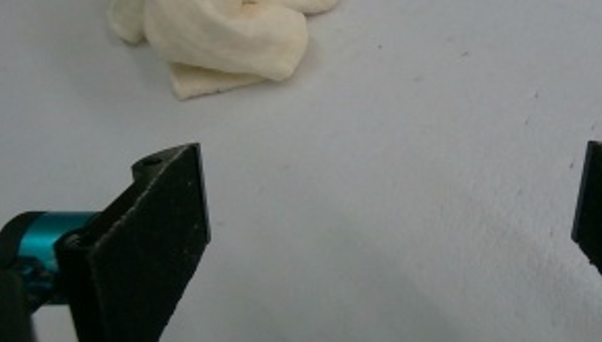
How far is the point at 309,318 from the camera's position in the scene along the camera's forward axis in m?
0.147

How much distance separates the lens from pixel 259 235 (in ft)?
0.554

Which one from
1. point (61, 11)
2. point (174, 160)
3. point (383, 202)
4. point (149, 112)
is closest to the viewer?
point (174, 160)

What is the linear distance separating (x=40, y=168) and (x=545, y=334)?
205 millimetres

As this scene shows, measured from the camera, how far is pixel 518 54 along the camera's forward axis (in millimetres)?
218

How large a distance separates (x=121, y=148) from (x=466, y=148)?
150mm

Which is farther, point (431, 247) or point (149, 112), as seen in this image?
point (149, 112)

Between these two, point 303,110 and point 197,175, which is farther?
point 303,110

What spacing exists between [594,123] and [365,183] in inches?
4.19

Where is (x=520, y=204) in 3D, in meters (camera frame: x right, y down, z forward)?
(0.083, 0.013, 0.164)

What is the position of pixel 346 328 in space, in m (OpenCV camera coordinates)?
(0.015, 0.049, 0.143)

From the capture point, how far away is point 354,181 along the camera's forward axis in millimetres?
179

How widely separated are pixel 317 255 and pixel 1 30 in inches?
9.64

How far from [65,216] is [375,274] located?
4.05 inches

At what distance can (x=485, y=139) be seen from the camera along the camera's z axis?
18.5 centimetres

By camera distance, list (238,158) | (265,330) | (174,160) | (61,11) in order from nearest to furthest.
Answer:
(174,160) → (265,330) → (238,158) → (61,11)

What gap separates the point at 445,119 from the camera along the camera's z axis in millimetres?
195

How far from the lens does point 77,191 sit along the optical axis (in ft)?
0.630

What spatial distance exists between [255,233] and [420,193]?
0.212 ft

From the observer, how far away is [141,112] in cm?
21.8

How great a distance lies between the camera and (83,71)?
0.244 metres

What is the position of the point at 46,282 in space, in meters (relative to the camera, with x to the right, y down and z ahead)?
(-0.037, 0.016, 0.070)
